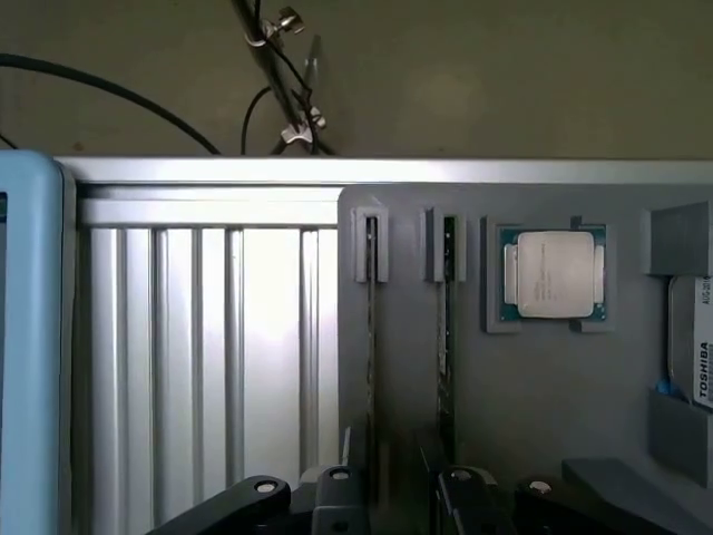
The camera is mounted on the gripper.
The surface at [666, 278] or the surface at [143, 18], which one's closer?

the surface at [666, 278]

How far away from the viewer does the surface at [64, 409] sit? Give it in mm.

about 204 millimeters

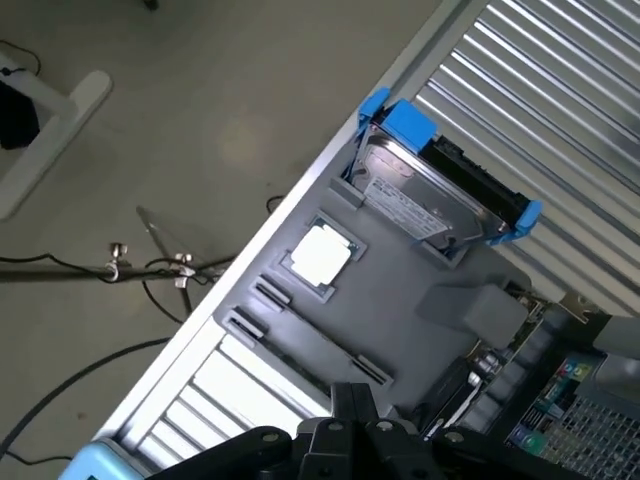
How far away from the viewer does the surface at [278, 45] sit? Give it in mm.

about 1304 millimeters

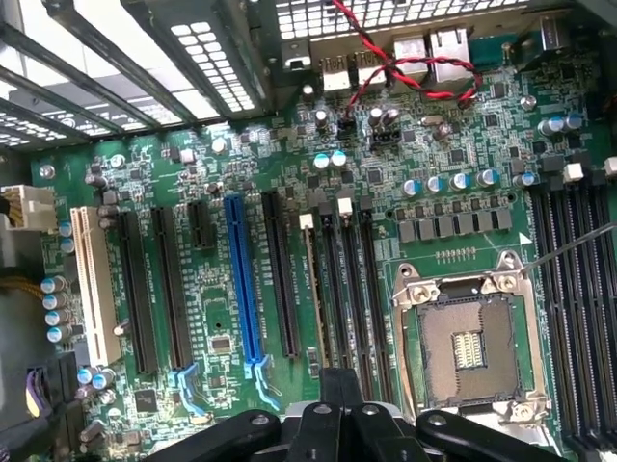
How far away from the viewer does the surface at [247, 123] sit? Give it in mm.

about 212 millimeters

